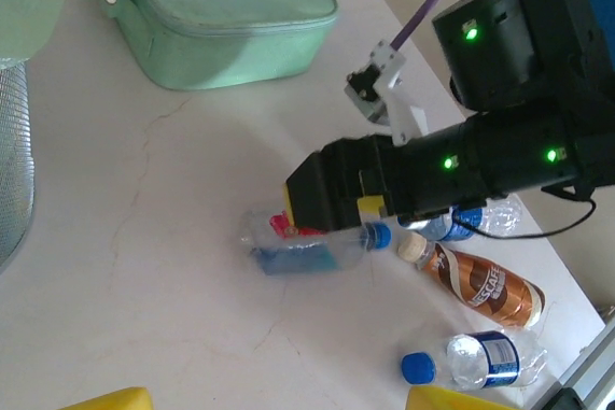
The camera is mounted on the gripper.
Turning the photo 90 degrees so its left edge becomes the bottom, would the blue cap @ (418, 369) be below or above the gripper? Above
When handing tools across in bottom-to-top image order, which of the blue label @ (500, 349) or the white cap @ (414, 246) passes over first? The blue label
With y measured upward from the image's bottom edge, which of the white cap @ (414, 246) or the blue label @ (500, 349) comes first when sorting by y ascending? The blue label
For the blue label @ (500, 349) to come early in a sideways sweep across the picture, which side should the sweep start on, left or right? Right
If a perception system reported the blue label @ (500, 349)'s side relative to the gripper in the camera view with left and right swapped by a bug, which side would it report, left or right? Left
